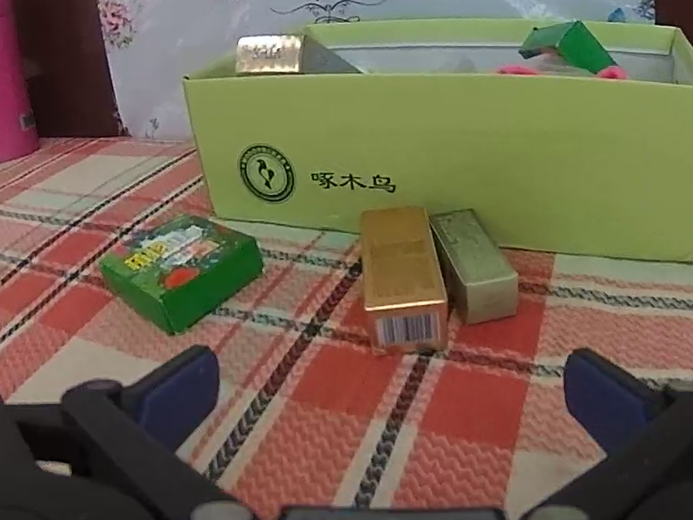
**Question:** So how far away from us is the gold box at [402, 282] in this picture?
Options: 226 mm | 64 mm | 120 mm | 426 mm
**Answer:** 226 mm

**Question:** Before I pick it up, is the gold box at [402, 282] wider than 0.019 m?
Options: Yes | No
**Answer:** Yes

